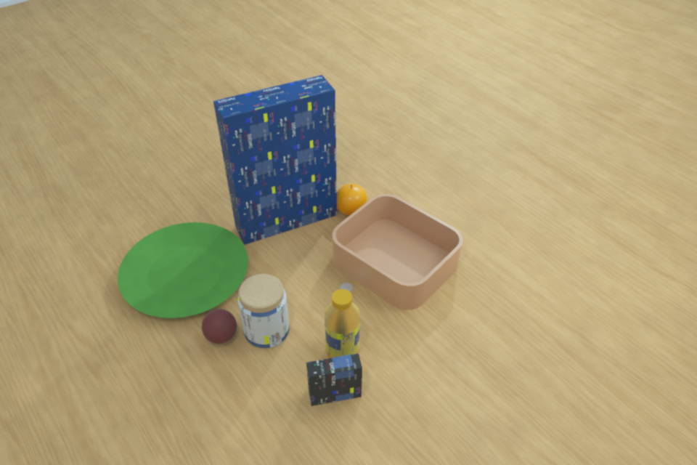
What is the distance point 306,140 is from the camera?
107.5 centimetres

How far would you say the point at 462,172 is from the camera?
4.373ft

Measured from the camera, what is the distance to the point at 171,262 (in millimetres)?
1138

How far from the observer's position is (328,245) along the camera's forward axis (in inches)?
46.33

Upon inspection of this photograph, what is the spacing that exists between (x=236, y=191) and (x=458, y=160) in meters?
0.531

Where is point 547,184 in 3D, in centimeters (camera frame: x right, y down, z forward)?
(42.2, -10.1, 130.5)

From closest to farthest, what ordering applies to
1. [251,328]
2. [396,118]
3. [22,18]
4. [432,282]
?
1. [251,328]
2. [432,282]
3. [396,118]
4. [22,18]

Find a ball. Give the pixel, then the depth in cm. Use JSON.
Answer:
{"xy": [219, 326], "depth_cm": 97.9}

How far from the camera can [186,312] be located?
1040mm

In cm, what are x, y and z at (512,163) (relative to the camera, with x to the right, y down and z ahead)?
(36.0, -15.1, 135.5)

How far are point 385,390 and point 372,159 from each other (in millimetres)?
577

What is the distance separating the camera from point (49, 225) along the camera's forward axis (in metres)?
1.213

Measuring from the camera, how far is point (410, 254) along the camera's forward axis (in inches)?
45.50

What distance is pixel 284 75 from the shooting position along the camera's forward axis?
5.303 feet

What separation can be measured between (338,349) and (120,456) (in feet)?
1.145

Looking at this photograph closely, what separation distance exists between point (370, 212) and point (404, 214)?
0.065 m

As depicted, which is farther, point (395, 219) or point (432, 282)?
point (395, 219)

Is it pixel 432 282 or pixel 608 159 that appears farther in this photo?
pixel 608 159

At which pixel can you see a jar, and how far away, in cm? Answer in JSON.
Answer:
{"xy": [263, 310], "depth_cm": 93.9}
